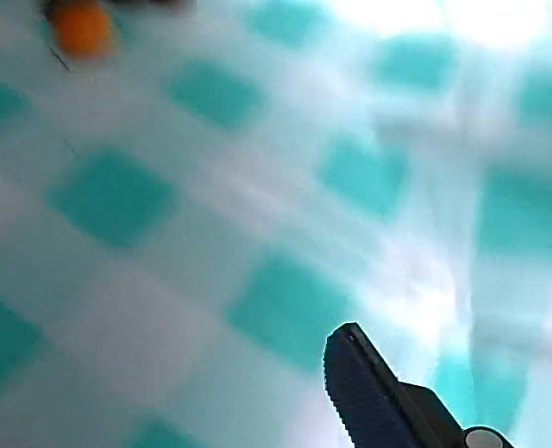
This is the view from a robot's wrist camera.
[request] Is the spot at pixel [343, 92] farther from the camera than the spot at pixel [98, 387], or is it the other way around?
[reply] The spot at pixel [343, 92]
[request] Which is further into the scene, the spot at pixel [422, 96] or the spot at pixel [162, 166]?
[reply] The spot at pixel [422, 96]
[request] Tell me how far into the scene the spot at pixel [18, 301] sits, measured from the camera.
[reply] 9.0 inches
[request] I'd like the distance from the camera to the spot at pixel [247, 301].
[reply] 10.5 inches
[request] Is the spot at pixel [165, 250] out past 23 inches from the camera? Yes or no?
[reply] No
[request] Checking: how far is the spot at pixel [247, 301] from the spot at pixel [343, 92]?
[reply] 7.5 inches
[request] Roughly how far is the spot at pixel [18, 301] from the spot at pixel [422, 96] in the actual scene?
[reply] 11.6 inches
